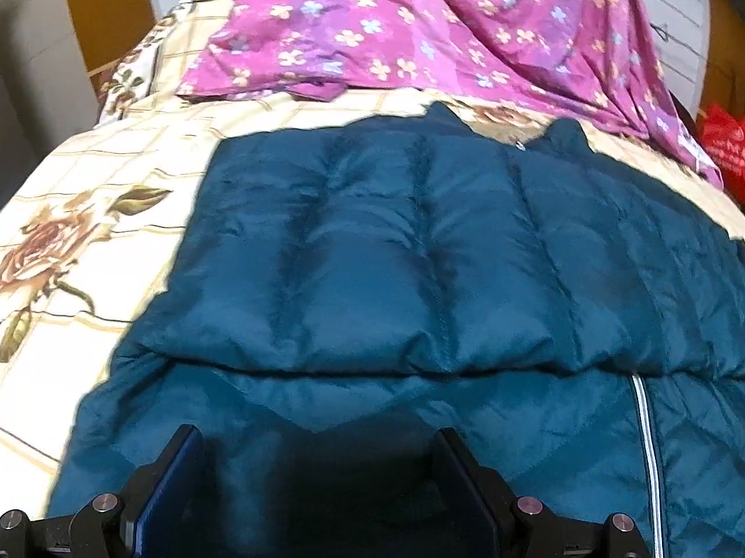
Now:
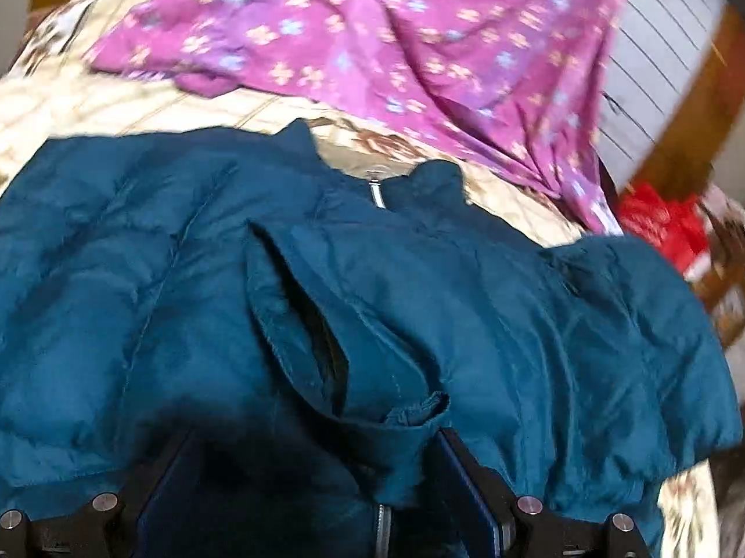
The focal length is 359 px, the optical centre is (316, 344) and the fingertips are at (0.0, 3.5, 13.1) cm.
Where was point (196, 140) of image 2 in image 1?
[367, 127]
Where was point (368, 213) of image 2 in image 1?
[548, 165]
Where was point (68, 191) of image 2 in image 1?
[282, 173]
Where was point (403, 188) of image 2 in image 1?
[548, 144]
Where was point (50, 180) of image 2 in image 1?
[259, 165]
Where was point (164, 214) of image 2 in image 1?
[394, 181]
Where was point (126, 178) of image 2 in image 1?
[332, 158]
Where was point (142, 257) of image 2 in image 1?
[397, 214]
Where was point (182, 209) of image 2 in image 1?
[407, 175]
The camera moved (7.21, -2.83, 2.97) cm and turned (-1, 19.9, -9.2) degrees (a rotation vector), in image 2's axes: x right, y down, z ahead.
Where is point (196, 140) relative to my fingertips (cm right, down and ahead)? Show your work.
Same point in image 1: (367, 127)
Lens distortion: too large to triangulate
Depth by eye ≈ 22.6 cm
Right of the camera ≈ -9.0 cm
Down from the camera ≈ -15.3 cm
From the fingertips = (right, down, depth) − fingertips = (-9.0, -15.3, 22.6) − (0.0, 3.5, 13.1) = (-9.0, -18.8, 9.5) cm
Would the fingertips close on that exact spot? no
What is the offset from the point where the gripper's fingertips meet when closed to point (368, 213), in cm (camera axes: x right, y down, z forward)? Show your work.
Same point in image 1: (548, 165)
Lens distortion: too large to triangulate
Depth by eye ≈ 19.4 cm
Right of the camera ≈ 3.0 cm
Down from the camera ≈ -7.5 cm
From the fingertips = (right, down, depth) − fingertips = (3.0, -7.5, 19.4) − (0.0, 3.5, 13.1) = (3.0, -11.0, 6.3) cm
Would the fingertips close on that exact spot? no
